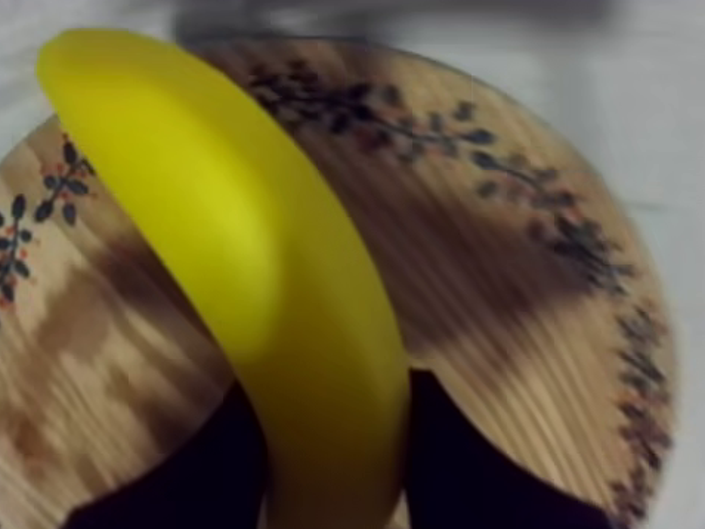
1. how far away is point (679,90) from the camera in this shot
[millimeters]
That's 181 mm.
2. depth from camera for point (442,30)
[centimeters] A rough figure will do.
It's about 17 cm away.
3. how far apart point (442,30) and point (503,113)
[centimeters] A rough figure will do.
Around 3 cm.
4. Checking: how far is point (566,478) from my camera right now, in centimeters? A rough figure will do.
It's 21 cm away.
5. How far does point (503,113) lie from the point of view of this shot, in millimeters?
About 170 mm from the camera.
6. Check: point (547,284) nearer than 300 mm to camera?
yes
